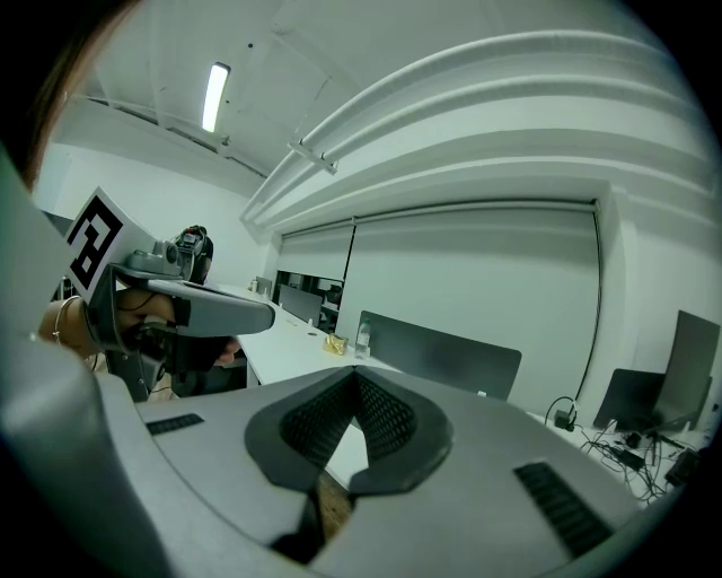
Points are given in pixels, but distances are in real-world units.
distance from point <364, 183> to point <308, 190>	31.3 inches
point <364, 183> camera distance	51.7 inches
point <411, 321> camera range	43.0 inches
